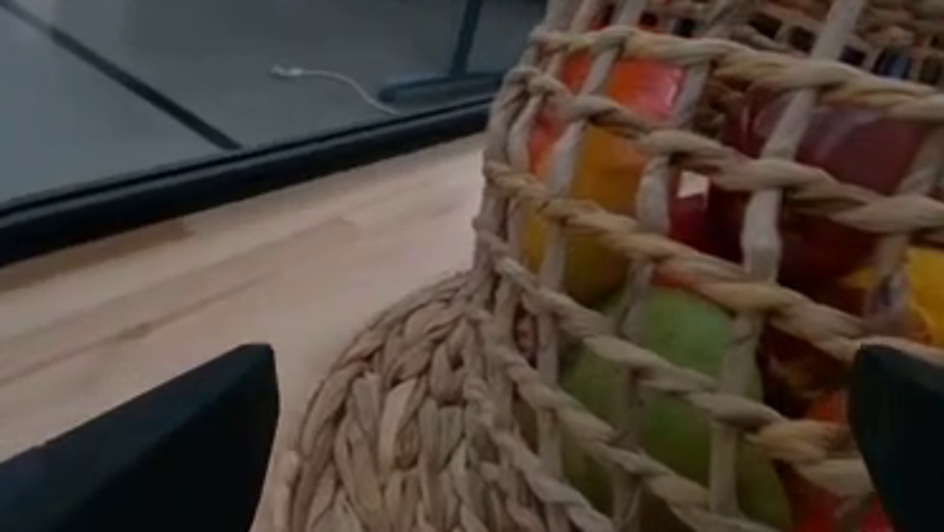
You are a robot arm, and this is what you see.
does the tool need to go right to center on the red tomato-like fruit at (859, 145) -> yes
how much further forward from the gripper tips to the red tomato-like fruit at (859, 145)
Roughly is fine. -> 74 millimeters
